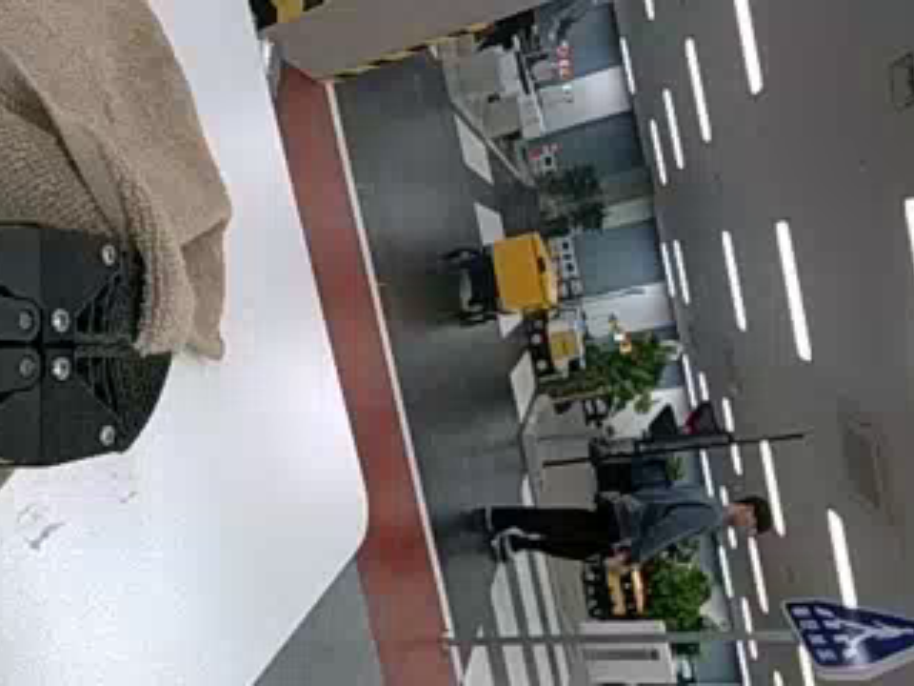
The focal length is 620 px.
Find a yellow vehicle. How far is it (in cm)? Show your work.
Position in the image: (509, 278)
Edges: (494, 245), (510, 311)
Apparent size = sqrt((510 - 494)**2 + (311 - 245)**2) = 68 px
Physical size ~ 52.4 cm
Distance from the camera = focal length * physical size / apparent size = 620 * 52.4 / 68 = 477.8 cm
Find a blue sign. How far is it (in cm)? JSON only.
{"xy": [861, 641], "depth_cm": 239.1}
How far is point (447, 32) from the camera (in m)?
2.643
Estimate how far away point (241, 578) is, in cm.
37.0
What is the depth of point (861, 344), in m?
4.375
